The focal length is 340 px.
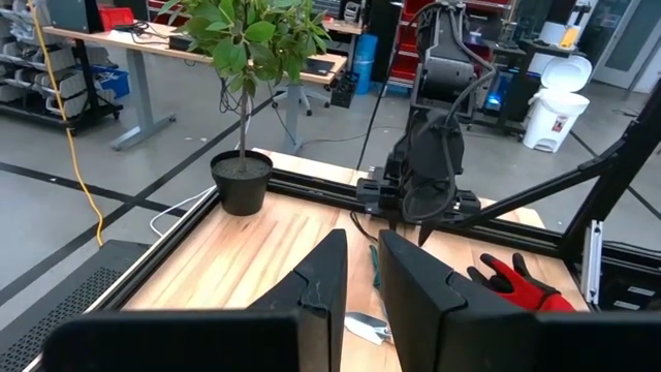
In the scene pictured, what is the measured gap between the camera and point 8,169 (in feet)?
6.761

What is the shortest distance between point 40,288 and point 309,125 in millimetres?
2430

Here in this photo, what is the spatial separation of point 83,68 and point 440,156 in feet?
9.874

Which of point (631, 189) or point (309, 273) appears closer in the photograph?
point (309, 273)

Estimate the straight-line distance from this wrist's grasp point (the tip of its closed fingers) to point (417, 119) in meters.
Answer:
0.355

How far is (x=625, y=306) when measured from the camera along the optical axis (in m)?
0.694

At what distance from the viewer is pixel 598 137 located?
402.0cm

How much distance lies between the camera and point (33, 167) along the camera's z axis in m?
2.113

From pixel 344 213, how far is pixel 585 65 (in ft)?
12.616

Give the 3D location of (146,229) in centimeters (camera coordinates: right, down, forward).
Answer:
(-101.4, 22.2, 180.3)

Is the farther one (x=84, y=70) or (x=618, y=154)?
(x=84, y=70)

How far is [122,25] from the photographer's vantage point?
2.229 m

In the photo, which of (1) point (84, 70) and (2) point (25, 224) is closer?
(2) point (25, 224)

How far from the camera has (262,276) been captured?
552 millimetres

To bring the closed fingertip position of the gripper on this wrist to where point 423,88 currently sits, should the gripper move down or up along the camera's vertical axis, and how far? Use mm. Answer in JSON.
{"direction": "up", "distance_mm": 150}

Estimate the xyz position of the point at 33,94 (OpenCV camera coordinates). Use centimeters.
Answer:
(-224.9, -70.9, 248.6)

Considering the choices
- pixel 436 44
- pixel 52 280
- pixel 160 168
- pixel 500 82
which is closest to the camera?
pixel 436 44

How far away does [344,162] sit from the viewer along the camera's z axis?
279.8cm

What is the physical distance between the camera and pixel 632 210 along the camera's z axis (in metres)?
2.764

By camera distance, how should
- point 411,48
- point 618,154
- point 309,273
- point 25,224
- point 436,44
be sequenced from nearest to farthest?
point 309,273
point 436,44
point 618,154
point 25,224
point 411,48

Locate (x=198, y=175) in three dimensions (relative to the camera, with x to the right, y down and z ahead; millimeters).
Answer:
(-934, -96, 2321)

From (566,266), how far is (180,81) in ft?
13.724

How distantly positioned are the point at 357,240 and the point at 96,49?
2.952 metres

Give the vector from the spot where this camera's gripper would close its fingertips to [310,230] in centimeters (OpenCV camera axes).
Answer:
(-5.5, 6.4, 55.8)

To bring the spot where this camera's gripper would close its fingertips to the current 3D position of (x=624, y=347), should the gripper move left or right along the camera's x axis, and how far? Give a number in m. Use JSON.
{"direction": "right", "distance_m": 0.021}

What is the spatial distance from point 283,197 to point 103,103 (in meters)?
2.786

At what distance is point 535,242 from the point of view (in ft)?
2.321
